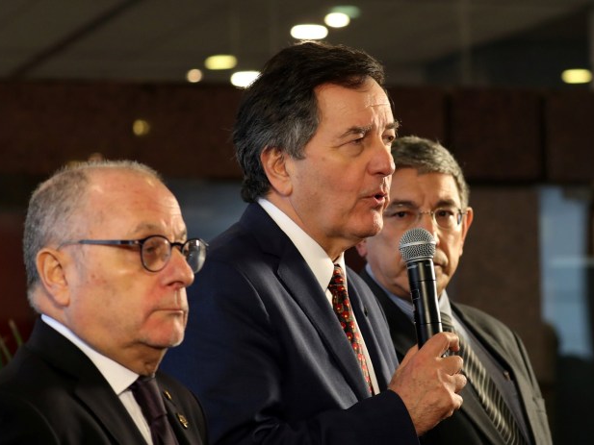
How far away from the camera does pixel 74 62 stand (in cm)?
568

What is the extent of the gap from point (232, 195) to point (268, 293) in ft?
11.5

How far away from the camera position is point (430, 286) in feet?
7.62

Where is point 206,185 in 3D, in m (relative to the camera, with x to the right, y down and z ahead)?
(-0.49, -0.20, 5.81)

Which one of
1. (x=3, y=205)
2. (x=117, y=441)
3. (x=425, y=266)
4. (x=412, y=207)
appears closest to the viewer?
(x=117, y=441)

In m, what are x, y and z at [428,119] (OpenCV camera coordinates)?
(0.75, -0.59, 6.11)

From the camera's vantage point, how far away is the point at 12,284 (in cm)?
531

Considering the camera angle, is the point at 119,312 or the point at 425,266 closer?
the point at 119,312

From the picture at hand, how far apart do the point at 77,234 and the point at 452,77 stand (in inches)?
185

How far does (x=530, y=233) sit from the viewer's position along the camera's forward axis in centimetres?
634

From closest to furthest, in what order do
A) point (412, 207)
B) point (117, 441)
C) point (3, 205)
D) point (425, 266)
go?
point (117, 441)
point (425, 266)
point (412, 207)
point (3, 205)

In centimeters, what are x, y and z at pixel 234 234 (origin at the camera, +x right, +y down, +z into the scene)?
(-15, 3, 250)

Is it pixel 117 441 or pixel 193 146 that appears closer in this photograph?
pixel 117 441

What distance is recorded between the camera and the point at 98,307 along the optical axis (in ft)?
6.02

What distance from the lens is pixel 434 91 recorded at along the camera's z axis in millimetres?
6138

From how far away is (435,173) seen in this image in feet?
9.97

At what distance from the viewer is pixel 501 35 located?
20.8ft

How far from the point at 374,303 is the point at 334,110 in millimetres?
532

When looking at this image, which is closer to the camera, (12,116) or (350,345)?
(350,345)

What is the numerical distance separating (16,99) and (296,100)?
333 centimetres

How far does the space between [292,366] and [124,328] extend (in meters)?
0.53

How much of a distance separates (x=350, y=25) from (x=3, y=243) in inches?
88.8

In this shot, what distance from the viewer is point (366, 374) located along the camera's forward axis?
2.48 metres
